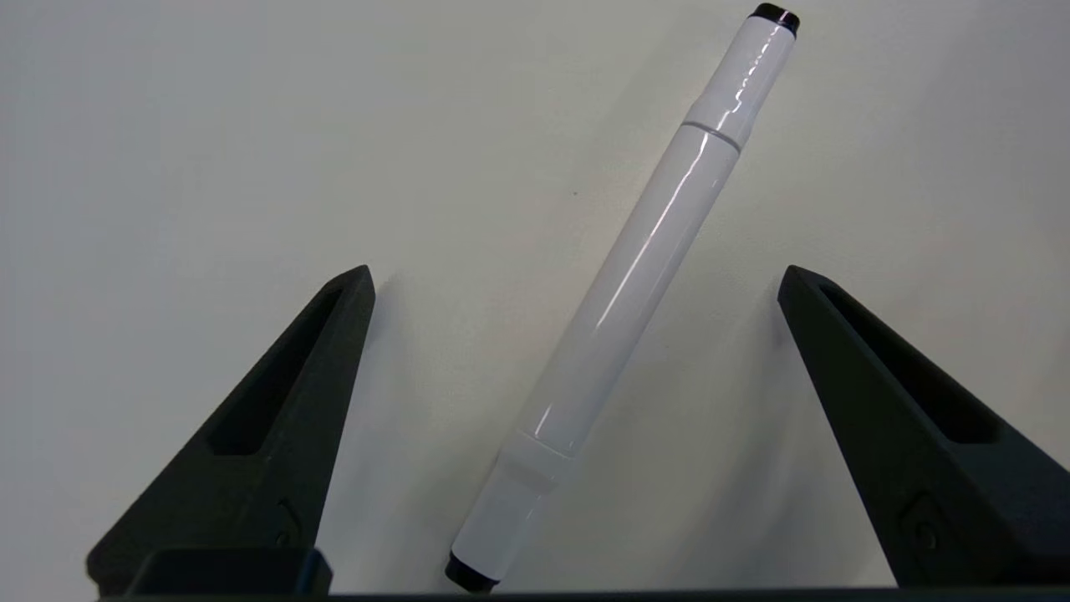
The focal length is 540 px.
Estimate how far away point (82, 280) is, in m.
0.15
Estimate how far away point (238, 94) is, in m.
0.15
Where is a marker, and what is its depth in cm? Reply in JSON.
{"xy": [614, 312], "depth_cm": 13.7}
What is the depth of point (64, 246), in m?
0.15
